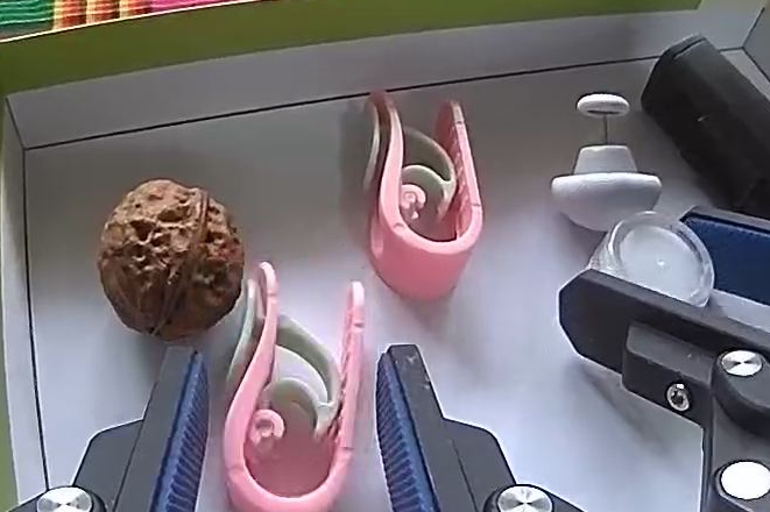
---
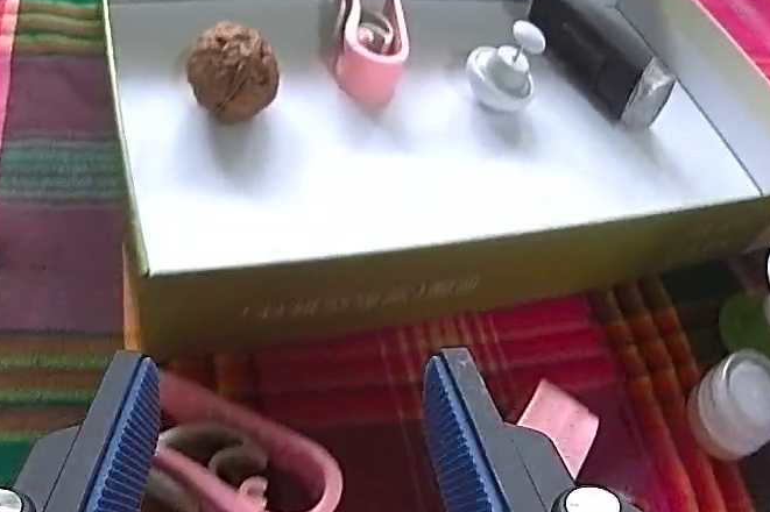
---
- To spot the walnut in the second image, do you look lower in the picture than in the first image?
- No
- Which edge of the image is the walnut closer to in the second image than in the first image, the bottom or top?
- Top
